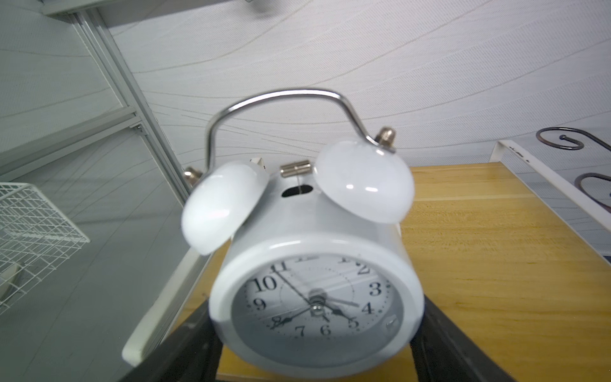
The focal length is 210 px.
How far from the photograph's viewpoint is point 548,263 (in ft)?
0.473

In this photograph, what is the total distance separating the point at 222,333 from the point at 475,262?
16.5 centimetres

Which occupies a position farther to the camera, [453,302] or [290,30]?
[290,30]

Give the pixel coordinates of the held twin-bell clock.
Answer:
(317, 290)

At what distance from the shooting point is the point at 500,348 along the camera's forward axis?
113mm

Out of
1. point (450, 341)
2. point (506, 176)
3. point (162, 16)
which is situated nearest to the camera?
point (450, 341)

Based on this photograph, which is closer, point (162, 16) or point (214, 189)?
point (214, 189)

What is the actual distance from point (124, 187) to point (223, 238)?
51.0cm

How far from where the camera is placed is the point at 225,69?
0.396m

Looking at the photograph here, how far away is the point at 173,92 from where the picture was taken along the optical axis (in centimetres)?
44.0

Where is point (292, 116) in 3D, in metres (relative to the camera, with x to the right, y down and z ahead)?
(-0.039, -0.128, 0.426)

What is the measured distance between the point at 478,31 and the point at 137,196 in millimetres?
683

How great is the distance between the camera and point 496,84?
34.3 cm

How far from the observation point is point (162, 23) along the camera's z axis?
0.373 meters

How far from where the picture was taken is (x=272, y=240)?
6.6 centimetres

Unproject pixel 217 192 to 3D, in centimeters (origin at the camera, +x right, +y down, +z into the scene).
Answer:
(-3.5, 0.2, 8.0)

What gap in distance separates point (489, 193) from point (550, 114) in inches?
11.65

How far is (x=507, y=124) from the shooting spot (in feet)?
1.219
